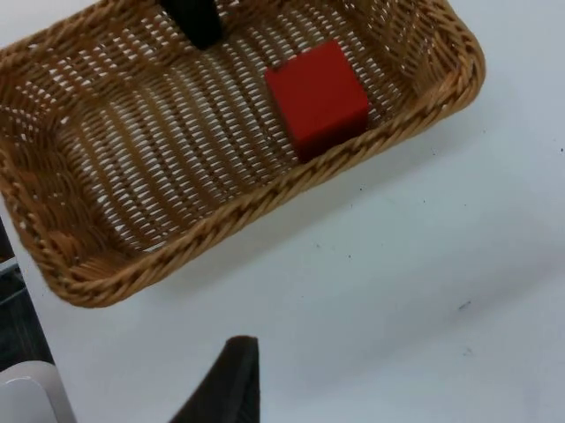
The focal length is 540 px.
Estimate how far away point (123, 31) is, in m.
0.480
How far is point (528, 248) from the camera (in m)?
0.456
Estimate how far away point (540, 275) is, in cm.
44.7
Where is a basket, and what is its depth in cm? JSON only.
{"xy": [146, 149], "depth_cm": 50.2}
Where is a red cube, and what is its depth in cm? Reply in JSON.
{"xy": [319, 94], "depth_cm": 41.1}
